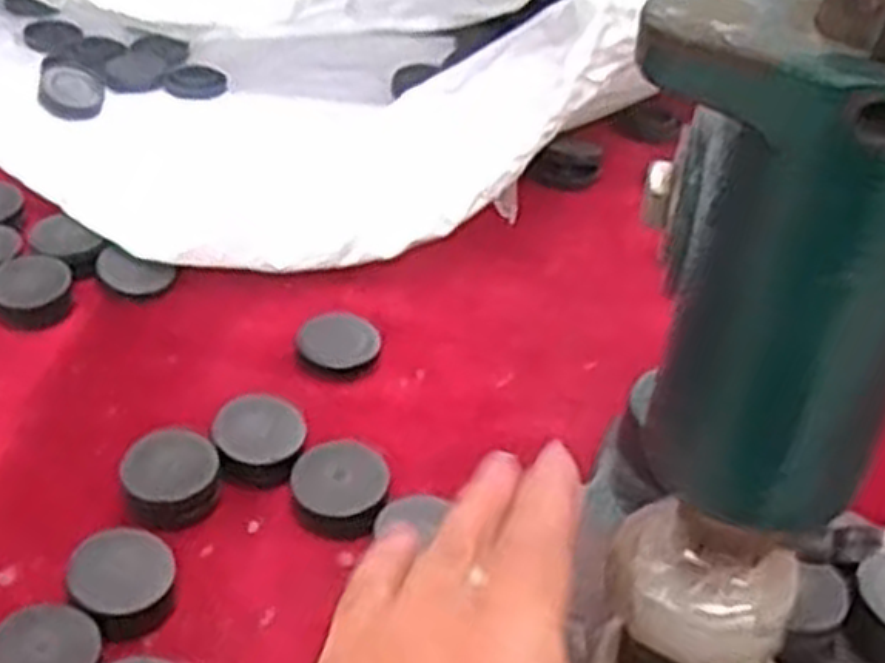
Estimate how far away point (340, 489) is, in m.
0.395
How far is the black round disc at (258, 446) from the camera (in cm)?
41.7
